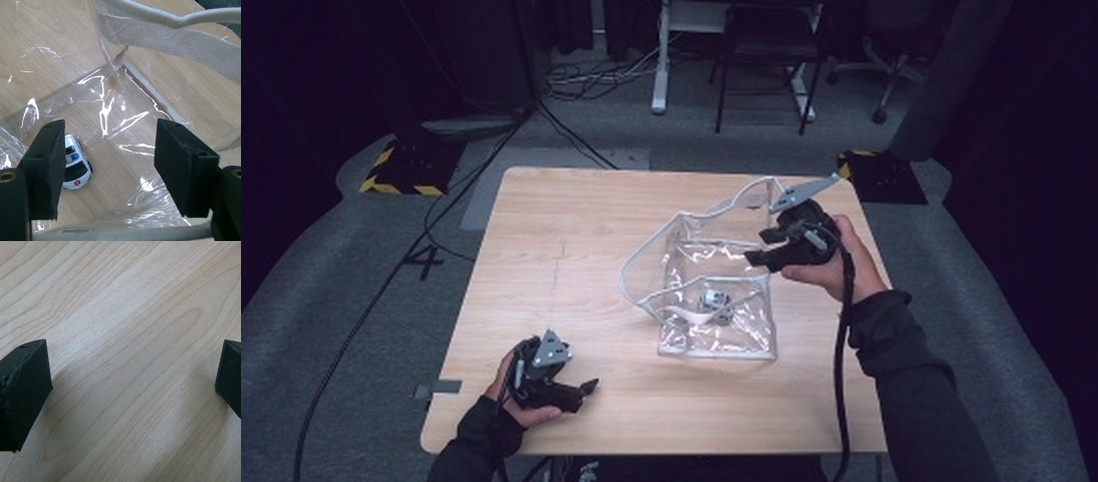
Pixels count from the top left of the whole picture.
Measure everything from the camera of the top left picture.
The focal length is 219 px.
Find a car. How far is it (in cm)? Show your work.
Location: (74, 163)
Opposite edges: (76, 188), (79, 144)
Apparent span = sqrt((79 - 76)^2 + (188 - 144)^2) = 44 px
Physical span: about 4.9 cm
Distance from the camera = focal length * physical span / apparent span = 219 * 4.9 / 44 = 24.4 cm
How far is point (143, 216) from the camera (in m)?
0.255
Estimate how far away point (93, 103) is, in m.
0.305
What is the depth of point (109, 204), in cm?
25.7
